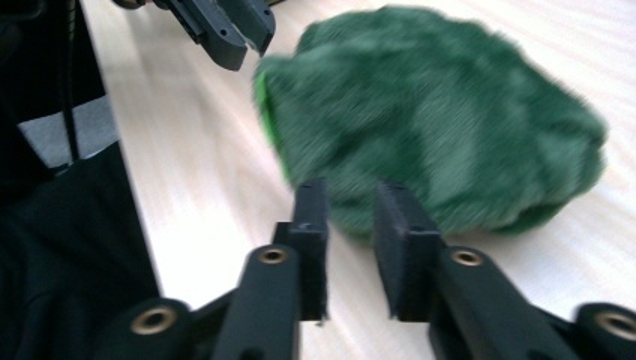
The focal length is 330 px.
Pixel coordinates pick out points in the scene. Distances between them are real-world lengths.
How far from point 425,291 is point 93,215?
341 millimetres

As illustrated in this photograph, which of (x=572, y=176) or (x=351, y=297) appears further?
(x=351, y=297)

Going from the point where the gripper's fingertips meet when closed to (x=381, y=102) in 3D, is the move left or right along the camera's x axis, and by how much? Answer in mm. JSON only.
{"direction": "right", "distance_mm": 19}

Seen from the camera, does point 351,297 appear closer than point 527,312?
No

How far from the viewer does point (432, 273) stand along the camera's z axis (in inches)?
2.73

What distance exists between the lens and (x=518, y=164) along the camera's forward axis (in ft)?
0.433

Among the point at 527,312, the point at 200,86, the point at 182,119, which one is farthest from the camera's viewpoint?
the point at 200,86

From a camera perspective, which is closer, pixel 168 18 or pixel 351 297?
pixel 351 297

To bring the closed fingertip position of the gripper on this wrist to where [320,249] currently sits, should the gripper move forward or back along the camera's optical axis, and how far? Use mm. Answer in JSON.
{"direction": "back", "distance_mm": 40}

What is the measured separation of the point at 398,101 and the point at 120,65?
1.017 ft

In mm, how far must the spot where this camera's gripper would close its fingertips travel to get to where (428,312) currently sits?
49

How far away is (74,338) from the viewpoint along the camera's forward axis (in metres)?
0.237

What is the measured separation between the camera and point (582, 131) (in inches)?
5.34

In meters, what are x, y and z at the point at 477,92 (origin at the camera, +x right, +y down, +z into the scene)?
(0.070, -0.039, 0.143)

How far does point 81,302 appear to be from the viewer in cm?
25.7

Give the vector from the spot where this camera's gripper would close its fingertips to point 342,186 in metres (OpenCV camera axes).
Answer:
(0.001, -0.004, 0.020)

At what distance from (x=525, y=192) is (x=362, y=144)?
6.9 cm

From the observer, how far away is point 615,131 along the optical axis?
191 millimetres

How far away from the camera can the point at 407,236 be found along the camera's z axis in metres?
0.069

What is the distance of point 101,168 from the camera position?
1.116ft

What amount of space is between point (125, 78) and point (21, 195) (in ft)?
0.535

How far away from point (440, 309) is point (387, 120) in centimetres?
9.4

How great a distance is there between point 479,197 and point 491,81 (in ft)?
0.179

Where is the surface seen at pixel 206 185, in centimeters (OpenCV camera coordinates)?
(-7.4, 0.4, 21.6)

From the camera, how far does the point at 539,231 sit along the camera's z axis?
164mm

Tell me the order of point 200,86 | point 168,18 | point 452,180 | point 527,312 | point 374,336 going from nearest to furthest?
point 527,312 < point 452,180 < point 374,336 < point 200,86 < point 168,18

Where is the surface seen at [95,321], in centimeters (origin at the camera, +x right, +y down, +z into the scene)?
(-17.2, 11.0, 25.0)
